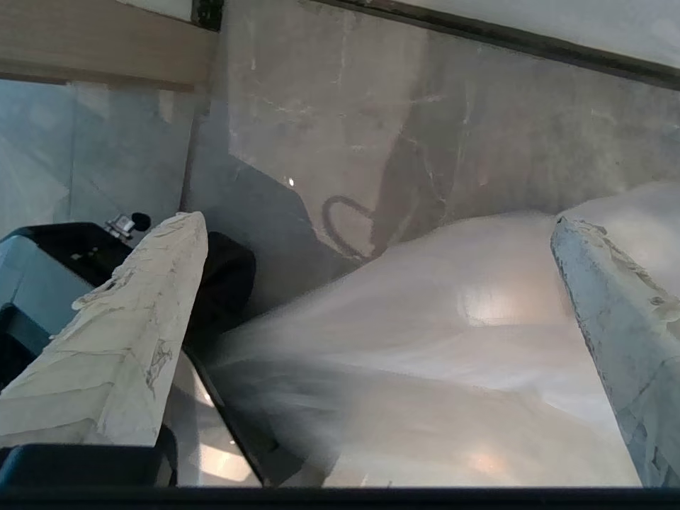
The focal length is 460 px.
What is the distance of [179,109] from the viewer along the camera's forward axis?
26.17 inches

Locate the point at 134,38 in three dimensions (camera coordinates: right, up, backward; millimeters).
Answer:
(-228, 240, -506)

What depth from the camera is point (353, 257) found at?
600mm

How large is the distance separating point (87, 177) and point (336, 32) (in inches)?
19.71

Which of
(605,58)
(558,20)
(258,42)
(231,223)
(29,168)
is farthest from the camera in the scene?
(29,168)

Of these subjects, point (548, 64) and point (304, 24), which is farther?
point (304, 24)

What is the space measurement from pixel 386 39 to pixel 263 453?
464 mm

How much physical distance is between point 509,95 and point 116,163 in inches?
23.64

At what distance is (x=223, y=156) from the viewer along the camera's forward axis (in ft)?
2.139

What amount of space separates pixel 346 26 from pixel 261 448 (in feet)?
1.552

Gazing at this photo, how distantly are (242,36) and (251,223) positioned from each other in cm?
24.8

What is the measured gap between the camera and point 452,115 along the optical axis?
0.509 meters

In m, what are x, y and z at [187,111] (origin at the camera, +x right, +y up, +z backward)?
(-0.220, 0.207, -0.659)

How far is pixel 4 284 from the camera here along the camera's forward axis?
1.655 ft

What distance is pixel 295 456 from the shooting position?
48.7 cm

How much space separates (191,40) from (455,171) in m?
0.368

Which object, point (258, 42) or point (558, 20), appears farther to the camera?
point (258, 42)

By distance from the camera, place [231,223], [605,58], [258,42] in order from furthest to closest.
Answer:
1. [231,223]
2. [258,42]
3. [605,58]

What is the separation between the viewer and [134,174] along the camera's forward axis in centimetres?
72.9

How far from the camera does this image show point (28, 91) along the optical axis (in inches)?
31.39

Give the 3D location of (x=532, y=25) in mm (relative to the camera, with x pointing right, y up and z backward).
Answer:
(171, 204, -403)

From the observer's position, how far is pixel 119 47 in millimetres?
493
